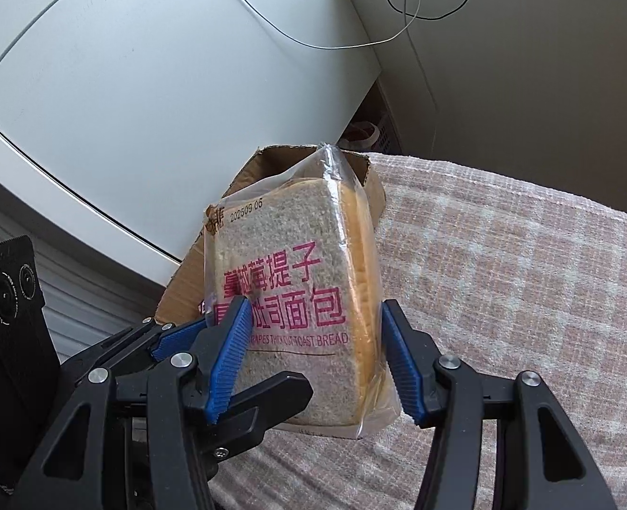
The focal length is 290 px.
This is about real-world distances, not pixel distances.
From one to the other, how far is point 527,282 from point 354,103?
51.9 cm

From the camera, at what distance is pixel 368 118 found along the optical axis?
70.4cm

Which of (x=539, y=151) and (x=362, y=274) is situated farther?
(x=539, y=151)

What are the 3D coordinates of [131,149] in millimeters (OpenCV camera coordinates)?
(-210, -117, 273)

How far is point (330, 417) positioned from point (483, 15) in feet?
2.011

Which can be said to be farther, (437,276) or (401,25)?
(401,25)

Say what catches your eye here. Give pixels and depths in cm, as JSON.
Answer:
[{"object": "checked cloth", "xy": [523, 286], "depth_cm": 19.7}, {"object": "white cabinet", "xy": [143, 72], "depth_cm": 24.6}]

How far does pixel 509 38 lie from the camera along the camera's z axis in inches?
13.10

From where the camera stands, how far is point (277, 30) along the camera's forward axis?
1.177 feet

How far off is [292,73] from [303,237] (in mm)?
429

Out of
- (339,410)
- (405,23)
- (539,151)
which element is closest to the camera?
(339,410)

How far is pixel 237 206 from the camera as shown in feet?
0.416

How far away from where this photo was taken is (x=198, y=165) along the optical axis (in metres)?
0.352

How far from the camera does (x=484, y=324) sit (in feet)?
0.663

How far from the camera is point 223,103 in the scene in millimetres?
348

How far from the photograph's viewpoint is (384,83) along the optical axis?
0.627m

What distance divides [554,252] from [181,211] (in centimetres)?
41.9

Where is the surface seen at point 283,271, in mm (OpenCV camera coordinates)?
(-11, 6, 105)
